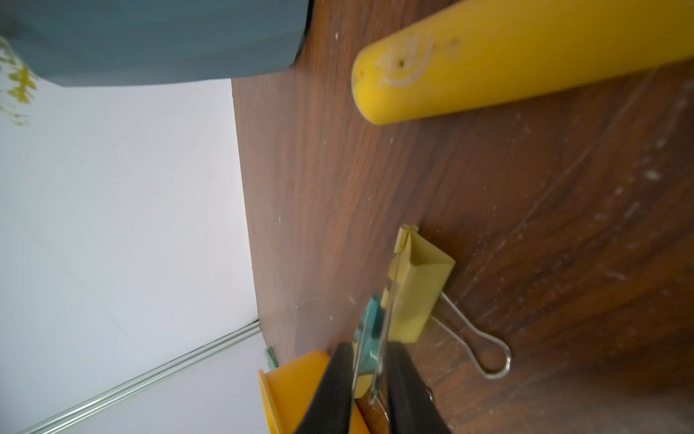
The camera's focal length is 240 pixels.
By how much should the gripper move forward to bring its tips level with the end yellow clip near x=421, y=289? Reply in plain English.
Depth-wise, along the approach, the end yellow clip near x=421, y=289 lies in front of the fingers by 0.016 metres.
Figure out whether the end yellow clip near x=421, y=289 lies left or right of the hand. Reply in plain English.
Relative to the gripper, the end yellow clip near x=421, y=289 is on the right.
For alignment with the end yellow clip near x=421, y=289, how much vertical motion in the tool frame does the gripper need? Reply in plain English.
The gripper's vertical error to the end yellow clip near x=421, y=289, expressed in its own frame, is 0.018 metres up.
